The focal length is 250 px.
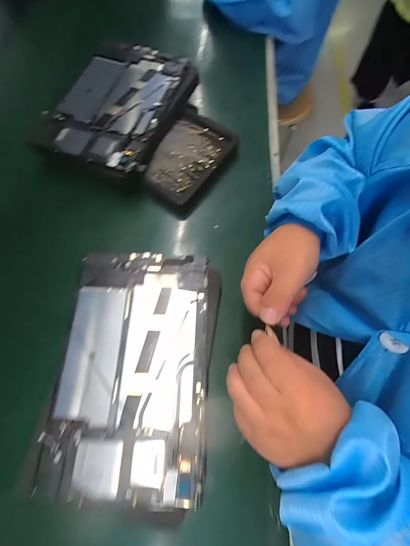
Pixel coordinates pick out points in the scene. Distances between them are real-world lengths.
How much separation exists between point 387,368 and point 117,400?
25.4cm

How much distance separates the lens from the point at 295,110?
86.8 cm

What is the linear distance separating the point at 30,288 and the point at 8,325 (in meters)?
0.078

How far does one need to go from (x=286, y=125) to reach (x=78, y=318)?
0.915 meters

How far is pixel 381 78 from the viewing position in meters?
1.303

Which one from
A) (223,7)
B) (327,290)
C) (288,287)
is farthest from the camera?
(223,7)

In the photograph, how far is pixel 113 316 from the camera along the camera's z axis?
283mm

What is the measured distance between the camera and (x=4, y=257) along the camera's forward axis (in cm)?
41.1

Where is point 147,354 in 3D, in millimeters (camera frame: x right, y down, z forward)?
(-61, 87, 271)

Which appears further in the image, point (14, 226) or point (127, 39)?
point (127, 39)

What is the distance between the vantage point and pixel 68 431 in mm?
241

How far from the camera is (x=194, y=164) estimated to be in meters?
0.369

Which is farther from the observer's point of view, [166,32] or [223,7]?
[166,32]

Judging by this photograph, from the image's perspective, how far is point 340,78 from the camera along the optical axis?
1239 millimetres

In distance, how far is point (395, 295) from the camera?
0.680 ft

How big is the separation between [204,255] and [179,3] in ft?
2.070

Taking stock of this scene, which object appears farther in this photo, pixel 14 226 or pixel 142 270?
pixel 14 226

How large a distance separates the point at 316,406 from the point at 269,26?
0.660 metres

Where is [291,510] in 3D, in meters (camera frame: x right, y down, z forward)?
(0.058, 0.157, 0.167)

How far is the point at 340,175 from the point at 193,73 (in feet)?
1.008

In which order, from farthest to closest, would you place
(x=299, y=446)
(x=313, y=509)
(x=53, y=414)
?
(x=53, y=414), (x=299, y=446), (x=313, y=509)

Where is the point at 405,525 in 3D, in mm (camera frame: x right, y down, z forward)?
(127, 160, 159)

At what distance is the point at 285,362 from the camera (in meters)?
0.189
